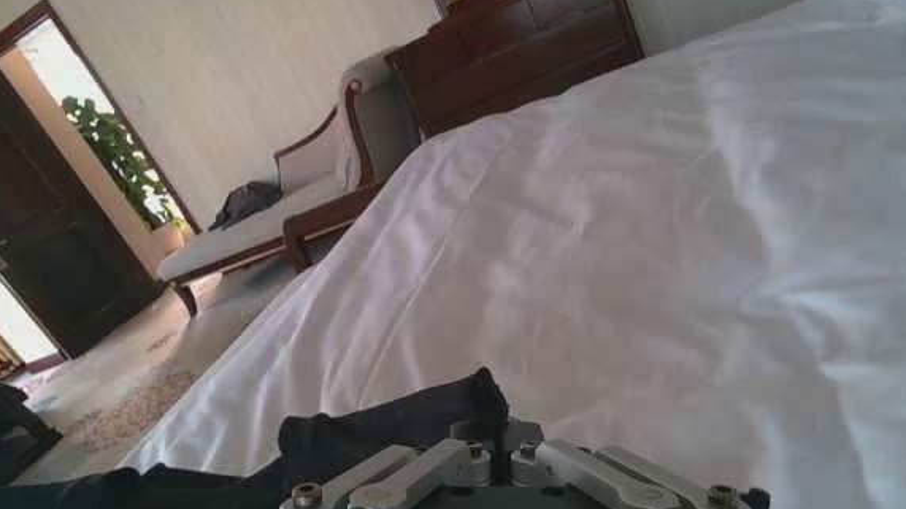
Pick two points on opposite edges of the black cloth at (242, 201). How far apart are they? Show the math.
Actual size: about 44.3 cm
Endpoints: (216, 215), (275, 186)
Size in the image = sqrt((275 - 216)^2 + (215 - 186)^2) = 66 px
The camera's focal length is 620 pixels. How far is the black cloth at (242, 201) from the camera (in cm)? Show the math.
Distance = focal length * actual size / size in the image = 620 * 44.3 / 66 = 416.2 cm
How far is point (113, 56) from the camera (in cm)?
402.0
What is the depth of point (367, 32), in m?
3.552
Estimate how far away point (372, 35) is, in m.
3.549
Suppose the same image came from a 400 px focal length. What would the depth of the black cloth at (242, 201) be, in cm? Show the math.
Distance = focal length * actual size / size in the image = 400 * 44.3 / 66 = 268.5 cm
